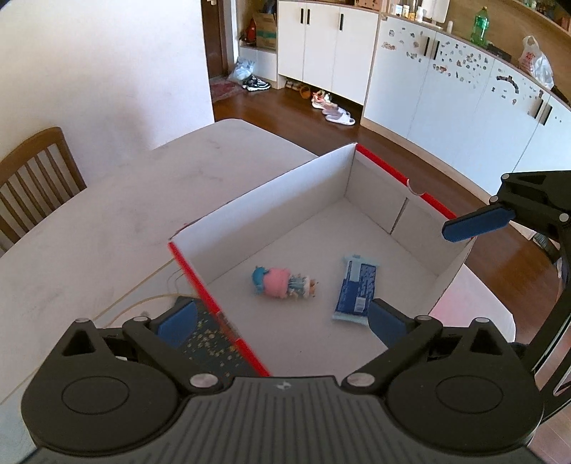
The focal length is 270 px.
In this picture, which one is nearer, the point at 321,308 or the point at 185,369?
the point at 185,369

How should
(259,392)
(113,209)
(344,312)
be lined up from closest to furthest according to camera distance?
(259,392) < (344,312) < (113,209)

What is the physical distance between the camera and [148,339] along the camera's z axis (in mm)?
77

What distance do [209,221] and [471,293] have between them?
0.369 metres

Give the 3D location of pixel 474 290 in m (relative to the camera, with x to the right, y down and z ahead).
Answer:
(0.280, 0.071, 0.321)

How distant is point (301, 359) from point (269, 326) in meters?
0.054

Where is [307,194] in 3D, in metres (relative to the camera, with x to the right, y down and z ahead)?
(0.027, -0.065, 0.351)

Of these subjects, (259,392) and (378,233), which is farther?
(378,233)

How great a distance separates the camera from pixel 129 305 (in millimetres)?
314

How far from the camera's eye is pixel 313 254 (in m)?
0.353

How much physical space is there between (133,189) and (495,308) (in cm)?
64.6

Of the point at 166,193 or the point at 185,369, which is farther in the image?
the point at 166,193

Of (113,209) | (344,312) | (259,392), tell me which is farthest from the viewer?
(113,209)

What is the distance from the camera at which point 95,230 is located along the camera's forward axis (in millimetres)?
378

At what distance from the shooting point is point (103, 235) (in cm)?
37.3

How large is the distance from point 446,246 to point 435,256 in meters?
0.027

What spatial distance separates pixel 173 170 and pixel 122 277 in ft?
0.736

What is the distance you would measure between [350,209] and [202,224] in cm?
22.5

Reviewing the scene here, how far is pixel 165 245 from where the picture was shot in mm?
367

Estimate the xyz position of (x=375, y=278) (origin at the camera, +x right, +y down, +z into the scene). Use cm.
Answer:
(11.4, 4.6, 32.9)

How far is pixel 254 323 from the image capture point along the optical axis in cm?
30.2

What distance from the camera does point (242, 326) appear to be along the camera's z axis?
0.300m

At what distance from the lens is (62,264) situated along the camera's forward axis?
0.338m
